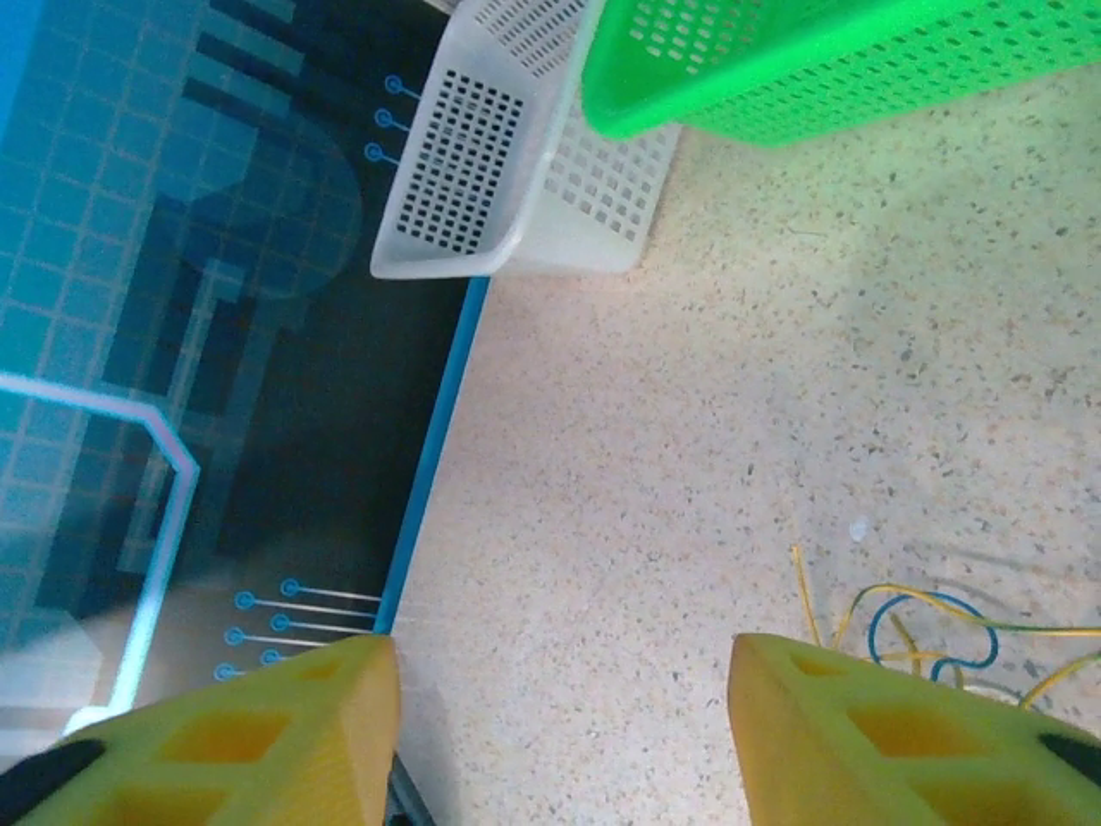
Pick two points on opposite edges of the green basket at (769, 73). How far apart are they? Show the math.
Actual size: about 19.8 cm
Edges: (585, 72), (1045, 72)
Apparent size = 1045 - 585 = 460 px
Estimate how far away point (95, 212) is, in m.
0.572
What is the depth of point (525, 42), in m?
0.605
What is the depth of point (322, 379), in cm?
67.4
